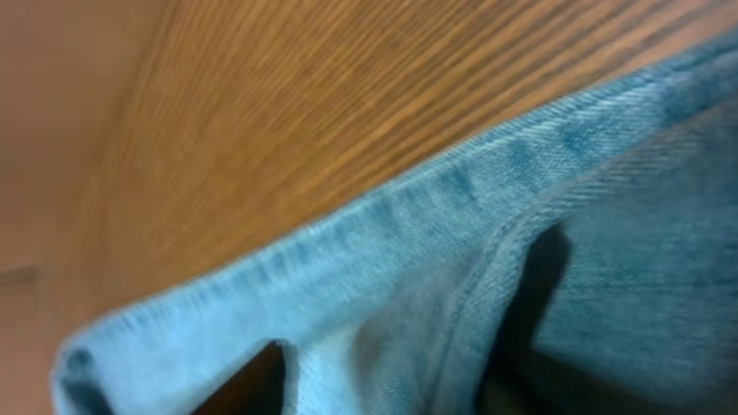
From the lens, the point at (x=674, y=191) is about 76 mm away.
From the lens, the point at (x=29, y=73) is about 252 mm away.
From the lens, the point at (x=147, y=10) is about 234 mm away.
From the lens, the point at (x=681, y=395) is about 78 mm away.
From the lens, the point at (x=489, y=326) is about 102 mm away.
